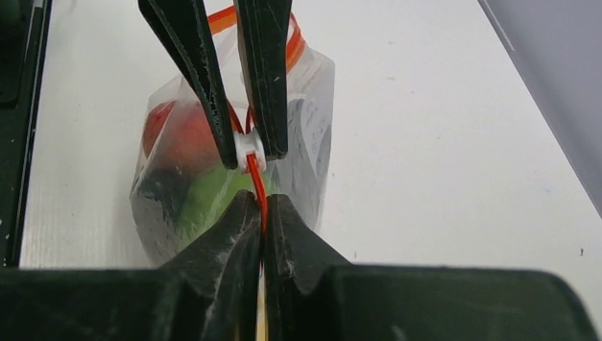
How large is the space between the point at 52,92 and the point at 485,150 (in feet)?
1.753

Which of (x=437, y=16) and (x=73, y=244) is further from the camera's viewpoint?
(x=437, y=16)

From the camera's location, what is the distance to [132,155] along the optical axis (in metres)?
0.392

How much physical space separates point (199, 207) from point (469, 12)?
0.717 m

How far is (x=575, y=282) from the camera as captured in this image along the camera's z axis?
52.3cm

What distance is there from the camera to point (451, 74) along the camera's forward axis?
0.638 meters

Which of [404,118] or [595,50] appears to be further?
[595,50]

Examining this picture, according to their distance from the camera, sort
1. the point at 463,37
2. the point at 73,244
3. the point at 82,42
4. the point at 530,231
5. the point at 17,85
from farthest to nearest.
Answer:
1. the point at 463,37
2. the point at 530,231
3. the point at 82,42
4. the point at 17,85
5. the point at 73,244

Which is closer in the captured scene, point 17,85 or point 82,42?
point 17,85

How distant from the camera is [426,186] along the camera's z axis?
1.674 ft

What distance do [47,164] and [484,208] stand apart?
487mm

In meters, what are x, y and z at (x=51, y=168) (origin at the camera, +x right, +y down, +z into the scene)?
(-0.226, -0.002, 0.358)

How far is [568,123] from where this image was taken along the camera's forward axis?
67.1 cm

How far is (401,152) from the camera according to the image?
0.523 m

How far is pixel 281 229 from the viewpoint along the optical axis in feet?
0.349

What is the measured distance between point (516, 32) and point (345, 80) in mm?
401

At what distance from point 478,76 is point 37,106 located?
608 mm

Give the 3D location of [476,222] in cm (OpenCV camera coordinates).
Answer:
(20.8, 6.1, 51.2)

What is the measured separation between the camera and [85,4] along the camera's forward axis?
457mm

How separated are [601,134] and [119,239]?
0.675m

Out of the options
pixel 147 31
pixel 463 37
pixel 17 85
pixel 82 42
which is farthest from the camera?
pixel 463 37

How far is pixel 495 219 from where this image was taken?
0.525 m

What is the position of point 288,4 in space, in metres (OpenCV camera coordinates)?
(-0.004, -0.049, 0.120)
